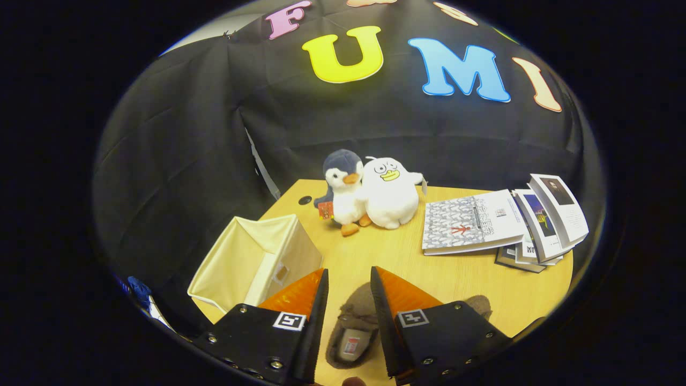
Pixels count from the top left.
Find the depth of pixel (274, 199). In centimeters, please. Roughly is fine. About 114 cm.
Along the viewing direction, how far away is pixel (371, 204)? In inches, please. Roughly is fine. About 17 in.
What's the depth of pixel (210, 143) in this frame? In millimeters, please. About 670 mm.
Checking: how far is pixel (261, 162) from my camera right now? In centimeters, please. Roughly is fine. About 104 cm.
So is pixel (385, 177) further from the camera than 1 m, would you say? Nope.
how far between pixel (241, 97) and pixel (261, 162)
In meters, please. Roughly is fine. About 0.51 m.
